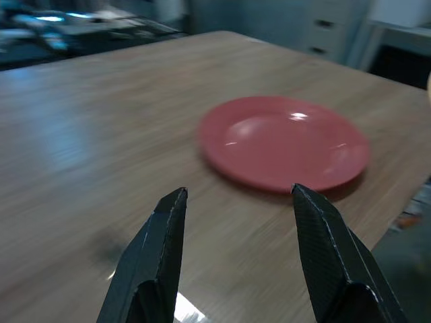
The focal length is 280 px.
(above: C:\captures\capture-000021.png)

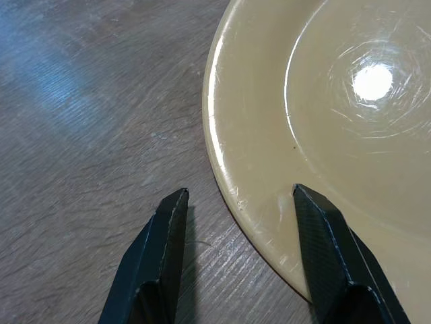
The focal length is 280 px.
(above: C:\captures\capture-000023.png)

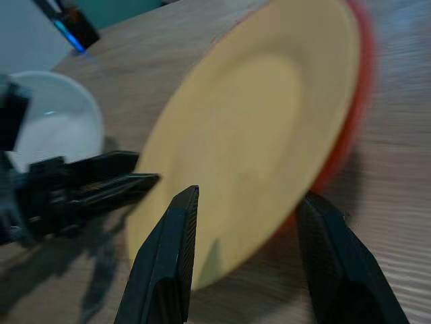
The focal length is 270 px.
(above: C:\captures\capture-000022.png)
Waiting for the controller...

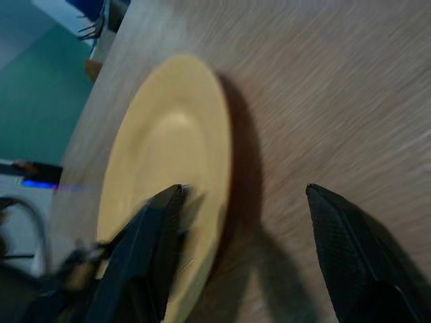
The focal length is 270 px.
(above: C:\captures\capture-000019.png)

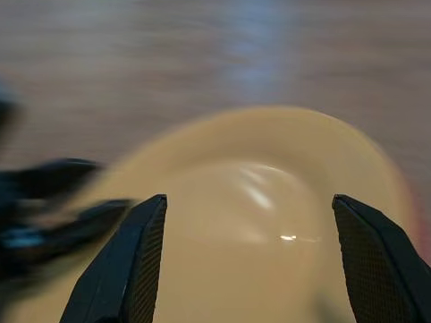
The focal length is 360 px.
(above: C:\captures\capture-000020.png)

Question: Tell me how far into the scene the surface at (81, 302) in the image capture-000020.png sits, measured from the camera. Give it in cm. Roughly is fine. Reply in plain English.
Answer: Maybe 7cm.

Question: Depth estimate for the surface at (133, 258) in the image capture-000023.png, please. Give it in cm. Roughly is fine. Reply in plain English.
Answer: Looks like 7cm.

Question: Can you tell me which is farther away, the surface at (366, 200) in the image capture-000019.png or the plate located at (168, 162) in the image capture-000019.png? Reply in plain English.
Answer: Probably the plate located at (168, 162) in the image capture-000019.png.

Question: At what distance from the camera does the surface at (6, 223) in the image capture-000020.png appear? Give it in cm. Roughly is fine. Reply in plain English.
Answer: 18cm from the camera.

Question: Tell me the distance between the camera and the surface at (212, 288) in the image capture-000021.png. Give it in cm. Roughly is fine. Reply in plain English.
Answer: Its depth is about 20cm.

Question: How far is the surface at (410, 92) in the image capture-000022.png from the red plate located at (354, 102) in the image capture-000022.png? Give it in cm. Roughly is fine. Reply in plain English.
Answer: Straight line: 12cm.

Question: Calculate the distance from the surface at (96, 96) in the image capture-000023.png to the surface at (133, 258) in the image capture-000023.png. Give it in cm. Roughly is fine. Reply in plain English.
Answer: Best guess: 11cm.

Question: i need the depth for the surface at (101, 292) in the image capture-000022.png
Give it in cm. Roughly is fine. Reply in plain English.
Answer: The surface at (101, 292) in the image capture-000022.png sits about 22cm away.

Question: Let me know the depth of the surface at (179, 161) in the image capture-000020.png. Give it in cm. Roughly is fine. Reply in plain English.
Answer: The surface at (179, 161) in the image capture-000020.png sits about 22cm away.

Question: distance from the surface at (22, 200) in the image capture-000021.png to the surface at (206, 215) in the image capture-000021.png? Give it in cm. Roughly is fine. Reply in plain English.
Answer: Estimated: 17cm.

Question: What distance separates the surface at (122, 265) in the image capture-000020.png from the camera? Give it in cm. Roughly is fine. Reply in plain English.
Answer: 7cm from the camera.

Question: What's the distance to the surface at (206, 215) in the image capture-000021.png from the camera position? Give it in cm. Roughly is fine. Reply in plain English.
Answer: Approximately 25cm.

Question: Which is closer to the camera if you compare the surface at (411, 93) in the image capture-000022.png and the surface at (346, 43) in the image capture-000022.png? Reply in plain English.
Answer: The surface at (346, 43) in the image capture-000022.png is closer to the camera.

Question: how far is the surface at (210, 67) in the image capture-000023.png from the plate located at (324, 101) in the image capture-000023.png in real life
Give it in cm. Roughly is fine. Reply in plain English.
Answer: Around 5cm, point to point.

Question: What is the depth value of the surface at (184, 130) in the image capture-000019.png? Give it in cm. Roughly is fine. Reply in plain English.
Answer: I'd estimate 20cm.

